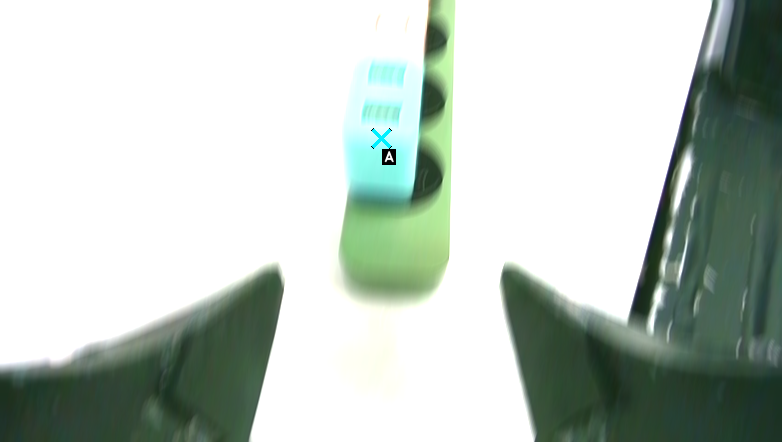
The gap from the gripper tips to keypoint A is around 2.0 inches.
